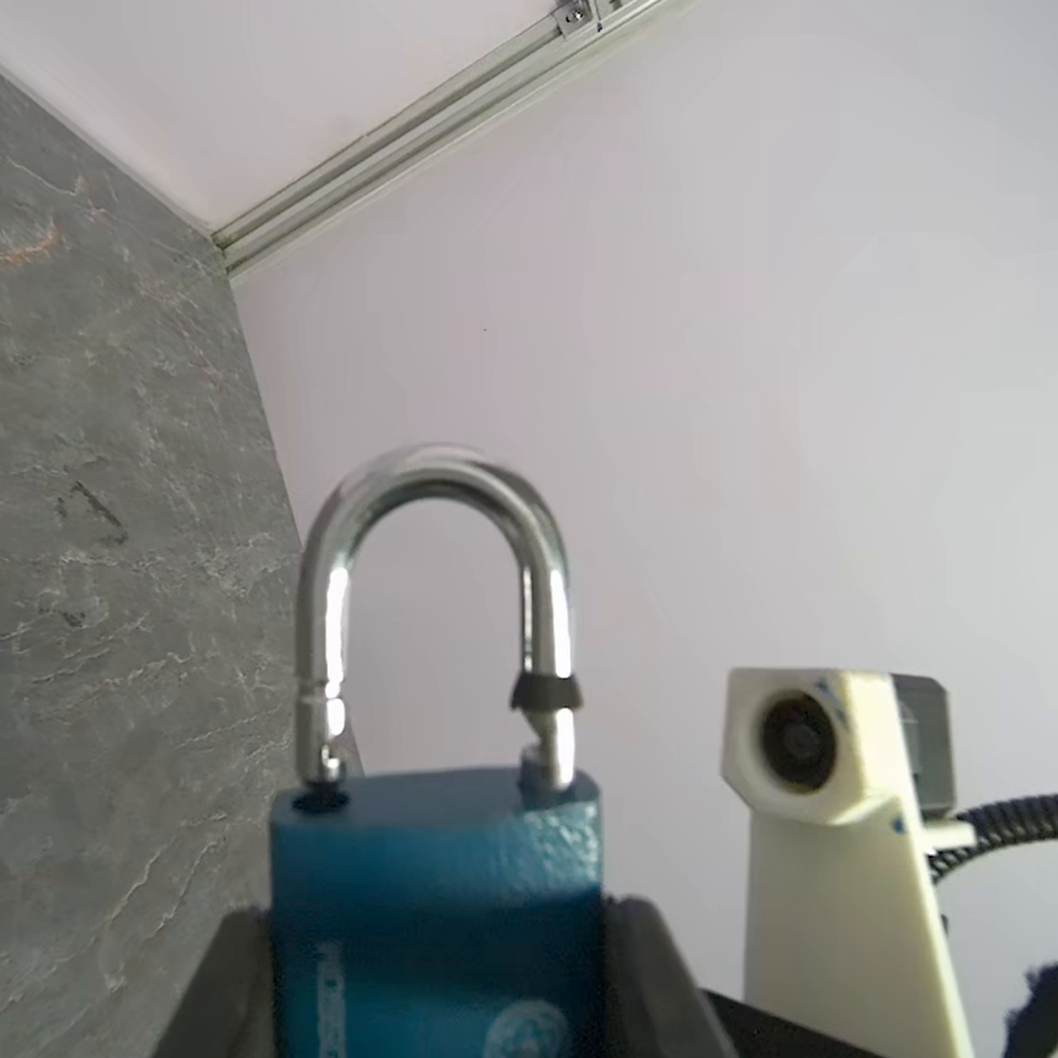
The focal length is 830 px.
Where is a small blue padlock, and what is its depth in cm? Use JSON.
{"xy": [434, 918], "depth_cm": 8.1}
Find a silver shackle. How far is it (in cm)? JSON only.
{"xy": [442, 472], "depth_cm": 8.8}
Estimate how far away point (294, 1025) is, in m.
0.08
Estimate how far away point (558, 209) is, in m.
0.70
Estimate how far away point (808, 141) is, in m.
0.64
